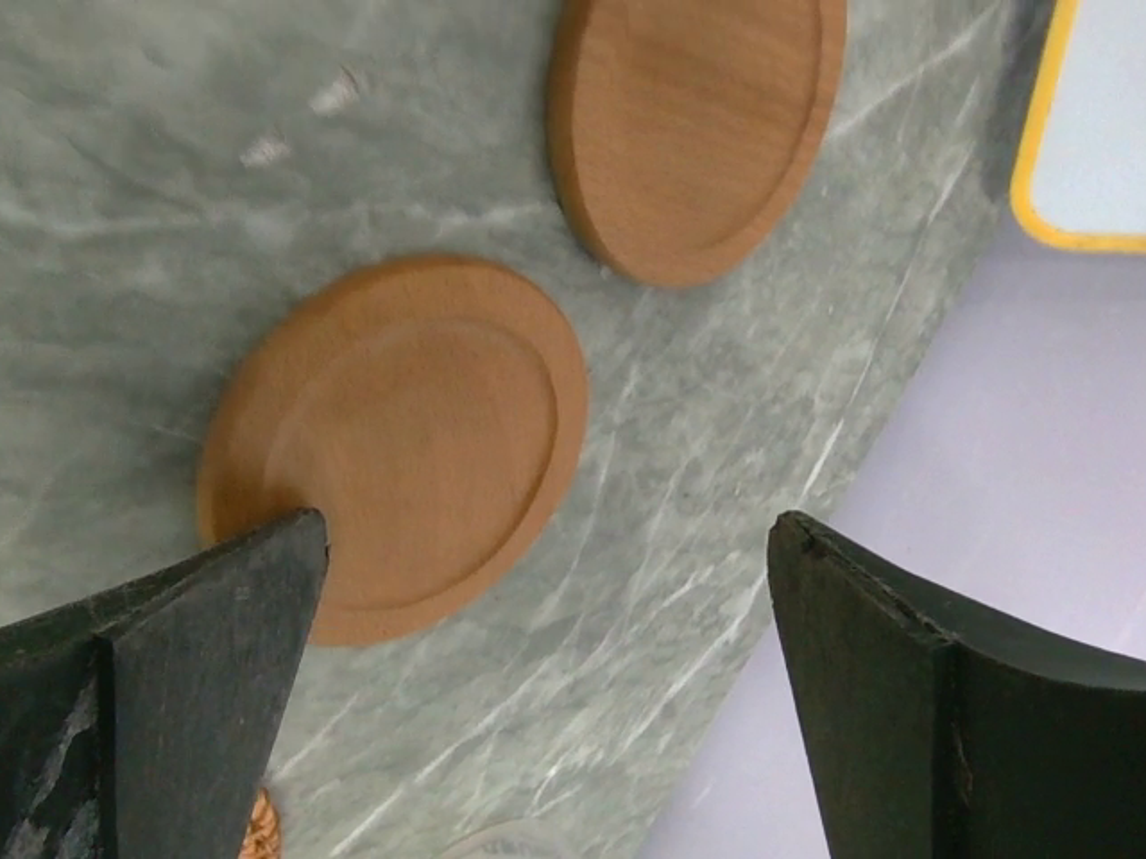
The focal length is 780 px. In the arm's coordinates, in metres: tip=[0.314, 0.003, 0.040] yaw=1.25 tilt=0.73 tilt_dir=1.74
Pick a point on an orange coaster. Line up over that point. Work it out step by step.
Orange coaster: pixel (401, 419)
Spot straight below the gripper: (453, 450)
Error right in the picture ≈ -0.011 m
Error up in the picture ≈ 0.012 m
Picture right, in the arm's axes = (cos(yaw), sin(yaw)) = (cos(1.25), sin(1.25)) = (0.315, 0.949)
Picture up, in the arm's axes = (-sin(yaw), cos(yaw)) = (-0.949, 0.315)
Move = error right * picture right + error up * picture up = -0.011 * (0.315, 0.949) + 0.012 * (-0.949, 0.315) = (-0.015, -0.007) m
Target = tip + move = (0.314, 0.003) + (-0.015, -0.007) = (0.299, -0.004) m
Distance to move = sqrt((-0.015)^2 + (-0.007)^2) = 0.017 m
Lined up before moving (within 0.02 m)? 0.017 < 0.02, so yes
